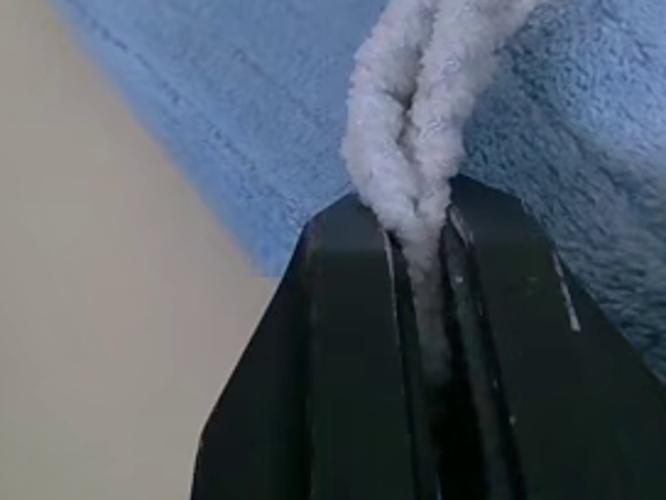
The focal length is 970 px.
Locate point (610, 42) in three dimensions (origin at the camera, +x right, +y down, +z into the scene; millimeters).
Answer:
(30, -23, 105)

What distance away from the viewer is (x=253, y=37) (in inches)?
6.35

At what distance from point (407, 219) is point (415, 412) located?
0.069ft

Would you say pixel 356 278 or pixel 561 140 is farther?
pixel 561 140

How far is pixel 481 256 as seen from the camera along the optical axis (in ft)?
0.247

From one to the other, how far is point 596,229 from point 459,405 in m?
0.037

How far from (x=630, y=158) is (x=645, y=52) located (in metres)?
0.012

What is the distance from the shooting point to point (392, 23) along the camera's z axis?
0.105m

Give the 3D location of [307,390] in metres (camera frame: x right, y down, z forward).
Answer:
(-0.002, 0.009, 0.067)

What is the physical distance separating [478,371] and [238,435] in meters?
0.017

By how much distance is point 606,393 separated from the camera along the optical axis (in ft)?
0.219

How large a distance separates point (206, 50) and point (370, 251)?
0.326ft

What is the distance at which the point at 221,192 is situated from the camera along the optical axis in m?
0.153

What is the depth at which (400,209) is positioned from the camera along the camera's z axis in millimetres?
82

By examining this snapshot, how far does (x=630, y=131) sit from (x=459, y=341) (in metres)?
0.041

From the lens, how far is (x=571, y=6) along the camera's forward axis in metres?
0.107

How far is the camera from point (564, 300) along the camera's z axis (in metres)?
0.072

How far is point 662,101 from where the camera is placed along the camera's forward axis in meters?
0.101

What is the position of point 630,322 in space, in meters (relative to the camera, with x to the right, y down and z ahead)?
(0.029, 0.007, 0.096)
